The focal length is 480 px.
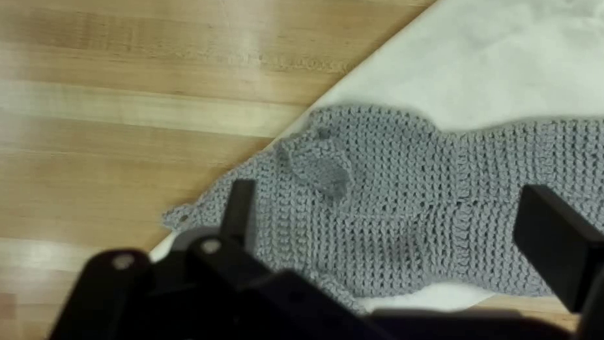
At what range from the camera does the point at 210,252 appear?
0.365ft

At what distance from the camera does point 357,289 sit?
37.1 centimetres

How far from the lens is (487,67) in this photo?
335 millimetres

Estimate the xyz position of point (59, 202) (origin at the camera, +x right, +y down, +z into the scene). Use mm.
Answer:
(-190, 25, 378)

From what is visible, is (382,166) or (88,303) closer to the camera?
(88,303)

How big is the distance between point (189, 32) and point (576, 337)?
30.7 cm

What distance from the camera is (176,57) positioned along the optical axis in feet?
1.107

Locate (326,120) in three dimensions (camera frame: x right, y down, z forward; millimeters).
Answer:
(17, -35, 335)

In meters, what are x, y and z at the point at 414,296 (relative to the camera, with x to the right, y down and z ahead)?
(0.089, 0.100, 0.383)

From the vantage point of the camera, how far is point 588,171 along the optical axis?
34.0 centimetres

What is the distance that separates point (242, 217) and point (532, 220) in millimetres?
92

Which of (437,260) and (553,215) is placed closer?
(553,215)

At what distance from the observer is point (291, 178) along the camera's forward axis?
34.8 cm

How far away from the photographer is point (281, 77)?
13.47 inches

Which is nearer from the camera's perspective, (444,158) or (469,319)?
(469,319)

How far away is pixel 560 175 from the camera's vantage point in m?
0.344

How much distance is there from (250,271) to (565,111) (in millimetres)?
318

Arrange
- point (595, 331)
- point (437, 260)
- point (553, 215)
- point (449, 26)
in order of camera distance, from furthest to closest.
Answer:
point (437, 260) → point (449, 26) → point (553, 215) → point (595, 331)

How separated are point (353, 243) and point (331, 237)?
0.017 meters

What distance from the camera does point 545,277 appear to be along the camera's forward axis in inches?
5.69

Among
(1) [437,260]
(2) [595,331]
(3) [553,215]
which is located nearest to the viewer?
(2) [595,331]

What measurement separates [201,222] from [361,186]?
12.3cm

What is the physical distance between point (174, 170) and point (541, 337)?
12.30 inches
